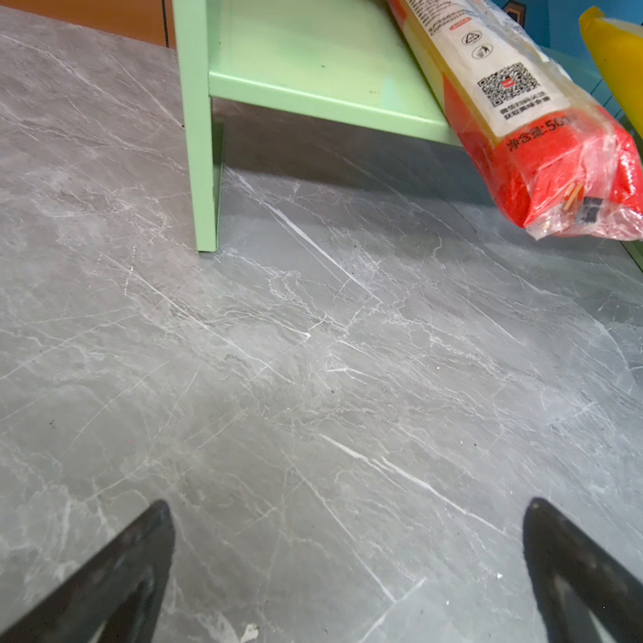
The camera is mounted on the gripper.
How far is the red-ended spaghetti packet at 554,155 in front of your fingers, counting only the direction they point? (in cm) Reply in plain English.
Looking down the gripper's axis, the fingertips are behind the red-ended spaghetti packet at 554,155 by 10.4 cm.
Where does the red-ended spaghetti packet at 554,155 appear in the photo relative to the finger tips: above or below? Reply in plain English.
The red-ended spaghetti packet at 554,155 appears above the finger tips in the photo.
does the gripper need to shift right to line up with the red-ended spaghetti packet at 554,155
Yes
